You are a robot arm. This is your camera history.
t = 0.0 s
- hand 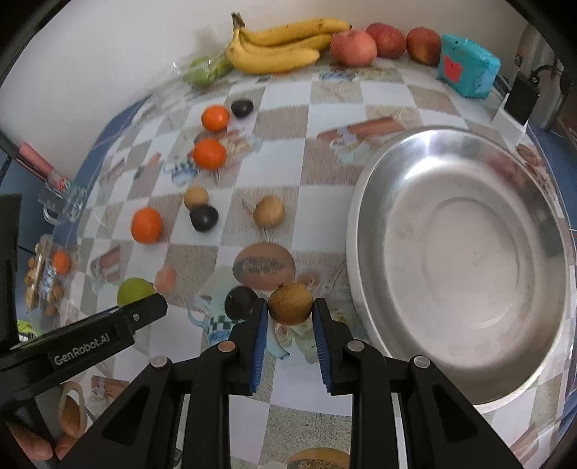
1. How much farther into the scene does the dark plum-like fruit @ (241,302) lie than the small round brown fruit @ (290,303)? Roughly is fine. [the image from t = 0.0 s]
About 4 centimetres.
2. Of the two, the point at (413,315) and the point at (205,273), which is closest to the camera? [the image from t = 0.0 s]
The point at (413,315).
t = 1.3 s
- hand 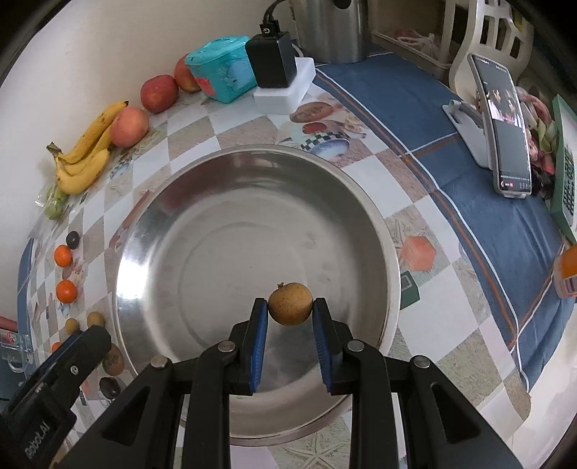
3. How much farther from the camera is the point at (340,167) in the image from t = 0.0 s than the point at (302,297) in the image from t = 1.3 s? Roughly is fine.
7 centimetres.
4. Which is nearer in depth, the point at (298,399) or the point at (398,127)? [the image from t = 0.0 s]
The point at (298,399).
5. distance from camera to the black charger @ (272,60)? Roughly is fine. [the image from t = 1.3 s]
About 17 centimetres.
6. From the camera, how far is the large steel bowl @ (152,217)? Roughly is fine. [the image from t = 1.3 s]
About 18 centimetres.
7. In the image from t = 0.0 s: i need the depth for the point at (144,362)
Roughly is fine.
About 17 centimetres.
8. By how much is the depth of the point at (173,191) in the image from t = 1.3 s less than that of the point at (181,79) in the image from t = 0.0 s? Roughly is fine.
11 centimetres.
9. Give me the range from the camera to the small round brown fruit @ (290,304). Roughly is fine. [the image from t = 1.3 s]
About 11 centimetres.
